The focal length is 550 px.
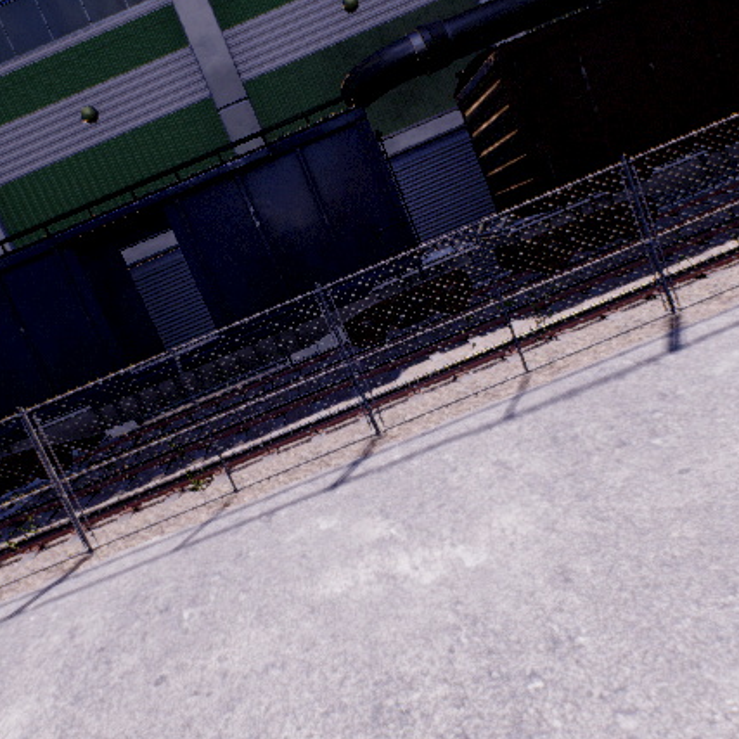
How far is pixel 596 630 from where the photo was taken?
3.61 metres

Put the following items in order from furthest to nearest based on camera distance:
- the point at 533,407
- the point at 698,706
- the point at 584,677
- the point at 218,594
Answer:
1. the point at 533,407
2. the point at 218,594
3. the point at 584,677
4. the point at 698,706

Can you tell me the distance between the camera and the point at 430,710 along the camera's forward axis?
3494mm

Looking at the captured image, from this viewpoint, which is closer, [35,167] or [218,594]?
[218,594]

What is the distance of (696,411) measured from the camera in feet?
18.4

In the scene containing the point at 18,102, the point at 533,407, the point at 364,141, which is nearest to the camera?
the point at 533,407

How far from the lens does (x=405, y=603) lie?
4.51 metres

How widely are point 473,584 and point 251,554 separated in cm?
240

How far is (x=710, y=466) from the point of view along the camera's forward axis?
4.76 meters

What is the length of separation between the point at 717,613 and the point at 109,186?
16677 millimetres

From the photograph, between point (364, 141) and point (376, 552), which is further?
point (364, 141)

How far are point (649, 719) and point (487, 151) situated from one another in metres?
12.7

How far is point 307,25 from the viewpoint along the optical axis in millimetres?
15143

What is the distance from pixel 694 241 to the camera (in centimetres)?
1044

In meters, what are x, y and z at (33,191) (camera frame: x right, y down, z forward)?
(-9.75, -5.18, 15.12)

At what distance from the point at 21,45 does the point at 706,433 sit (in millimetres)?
18606

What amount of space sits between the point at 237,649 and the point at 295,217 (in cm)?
846

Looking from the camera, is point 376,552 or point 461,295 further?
point 461,295

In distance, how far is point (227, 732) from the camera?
12.8 feet

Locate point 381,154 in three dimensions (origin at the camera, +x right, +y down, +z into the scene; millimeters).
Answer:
(219, -4383, 11081)

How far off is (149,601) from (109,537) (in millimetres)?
2355

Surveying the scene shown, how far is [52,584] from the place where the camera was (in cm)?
691

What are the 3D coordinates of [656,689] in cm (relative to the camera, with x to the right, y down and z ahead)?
(149, 166, 311)
